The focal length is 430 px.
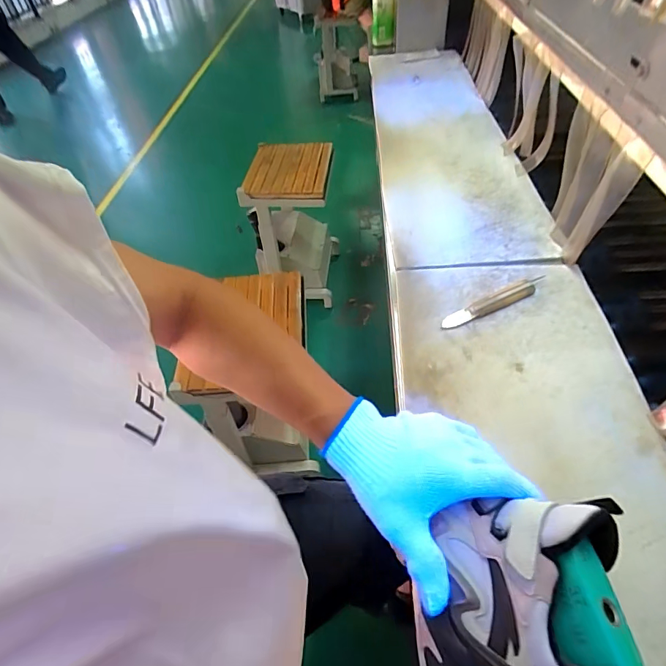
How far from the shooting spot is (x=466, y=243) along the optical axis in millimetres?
766

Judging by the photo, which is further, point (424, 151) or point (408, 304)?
point (424, 151)

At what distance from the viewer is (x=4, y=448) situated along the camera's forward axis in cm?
20.8

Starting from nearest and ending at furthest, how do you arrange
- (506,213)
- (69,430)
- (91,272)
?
(69,430), (91,272), (506,213)

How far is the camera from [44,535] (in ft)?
0.66

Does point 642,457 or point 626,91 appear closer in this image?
point 642,457

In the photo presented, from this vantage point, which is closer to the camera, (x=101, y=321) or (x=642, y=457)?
(x=101, y=321)

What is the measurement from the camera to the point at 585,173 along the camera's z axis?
686 mm

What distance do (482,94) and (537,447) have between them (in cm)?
112.7

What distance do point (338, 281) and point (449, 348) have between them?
1322mm

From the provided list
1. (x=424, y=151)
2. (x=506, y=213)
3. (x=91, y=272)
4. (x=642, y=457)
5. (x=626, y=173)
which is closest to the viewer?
(x=91, y=272)

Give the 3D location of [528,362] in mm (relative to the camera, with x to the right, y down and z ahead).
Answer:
(266, 40, 583)

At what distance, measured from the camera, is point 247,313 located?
0.44m

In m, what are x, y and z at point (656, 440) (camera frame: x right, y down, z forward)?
(0.373, 0.124, 0.496)

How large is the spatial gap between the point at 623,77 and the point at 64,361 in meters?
0.73

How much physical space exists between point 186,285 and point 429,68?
1.40m

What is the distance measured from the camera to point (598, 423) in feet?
1.69

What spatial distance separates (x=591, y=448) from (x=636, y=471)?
4.6cm

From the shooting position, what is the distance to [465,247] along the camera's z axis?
2.497 feet

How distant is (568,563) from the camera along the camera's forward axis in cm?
29.8

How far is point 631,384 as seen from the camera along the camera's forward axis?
1.773 ft

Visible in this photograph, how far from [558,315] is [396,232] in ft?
1.07

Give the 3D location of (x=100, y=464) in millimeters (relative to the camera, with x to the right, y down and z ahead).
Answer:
(-133, 75, 246)
